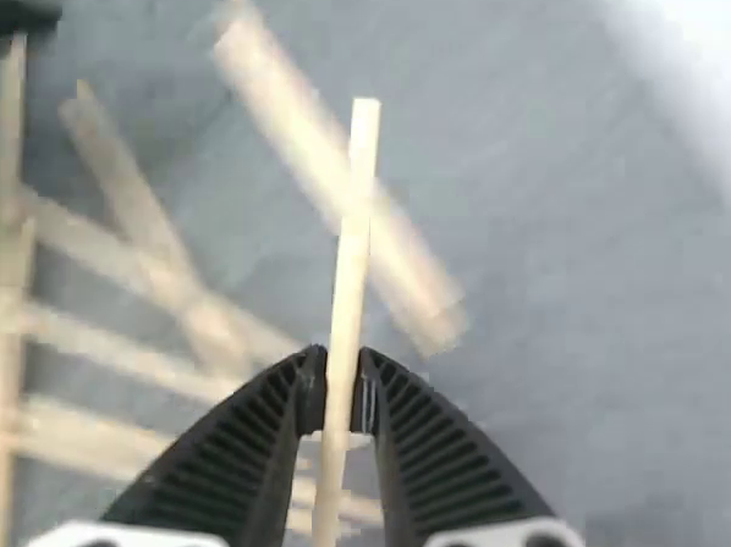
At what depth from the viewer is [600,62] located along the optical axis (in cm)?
35.5

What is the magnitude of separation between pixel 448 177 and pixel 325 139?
0.071 metres

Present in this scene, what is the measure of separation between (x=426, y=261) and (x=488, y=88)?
0.115 meters

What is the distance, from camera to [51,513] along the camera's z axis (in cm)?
21.4

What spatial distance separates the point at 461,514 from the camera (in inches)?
3.25

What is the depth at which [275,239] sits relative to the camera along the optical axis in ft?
0.873

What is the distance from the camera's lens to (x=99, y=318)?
0.235m

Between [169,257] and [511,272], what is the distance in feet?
0.587

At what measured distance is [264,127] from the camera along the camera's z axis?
0.275 meters

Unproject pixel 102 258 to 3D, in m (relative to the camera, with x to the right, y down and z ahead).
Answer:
(-0.112, -0.007, 0.240)

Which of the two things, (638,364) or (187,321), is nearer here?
(187,321)

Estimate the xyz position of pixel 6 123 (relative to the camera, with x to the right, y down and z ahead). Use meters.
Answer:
(-0.150, -0.063, 0.236)

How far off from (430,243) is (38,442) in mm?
196

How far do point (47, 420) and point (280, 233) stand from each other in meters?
0.123

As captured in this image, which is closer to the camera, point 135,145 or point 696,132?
point 135,145

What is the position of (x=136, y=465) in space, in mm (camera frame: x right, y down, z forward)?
(-93, 78, 227)

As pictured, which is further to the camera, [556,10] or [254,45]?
[556,10]

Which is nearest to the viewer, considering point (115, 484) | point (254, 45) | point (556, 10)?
point (115, 484)

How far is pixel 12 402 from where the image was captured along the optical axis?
0.218m

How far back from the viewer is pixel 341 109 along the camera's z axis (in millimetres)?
290

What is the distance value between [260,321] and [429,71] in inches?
6.70

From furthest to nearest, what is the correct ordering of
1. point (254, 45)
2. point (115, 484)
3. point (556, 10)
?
point (556, 10) > point (254, 45) > point (115, 484)

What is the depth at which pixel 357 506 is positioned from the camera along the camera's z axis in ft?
0.828
